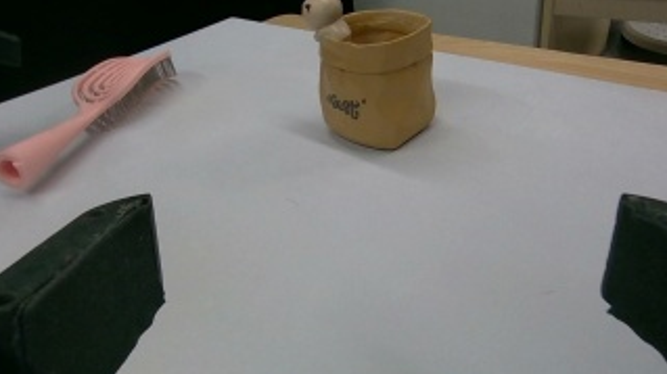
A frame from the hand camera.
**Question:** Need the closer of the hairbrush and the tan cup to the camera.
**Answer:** The tan cup.

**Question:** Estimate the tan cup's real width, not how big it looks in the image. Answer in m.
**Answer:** 0.076 m.

